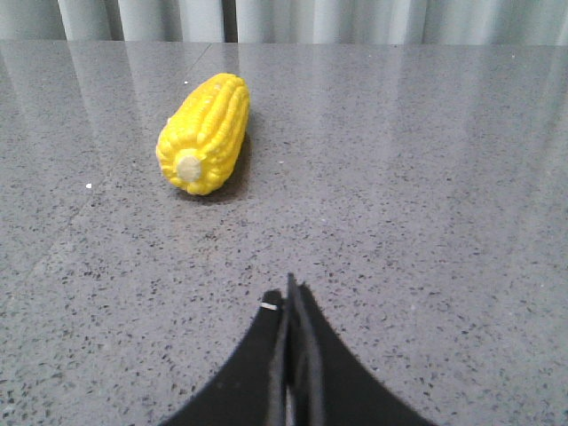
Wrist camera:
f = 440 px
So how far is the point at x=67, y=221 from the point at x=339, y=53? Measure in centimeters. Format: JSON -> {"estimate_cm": 46.5}
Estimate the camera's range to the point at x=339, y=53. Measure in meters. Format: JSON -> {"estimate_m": 0.611}
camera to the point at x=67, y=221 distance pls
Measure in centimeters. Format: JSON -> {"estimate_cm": 25.7}
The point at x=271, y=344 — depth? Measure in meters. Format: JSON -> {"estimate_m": 0.085}
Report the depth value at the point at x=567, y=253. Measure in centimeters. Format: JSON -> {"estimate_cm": 23.3}
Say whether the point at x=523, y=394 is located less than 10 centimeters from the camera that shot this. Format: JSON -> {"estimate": false}
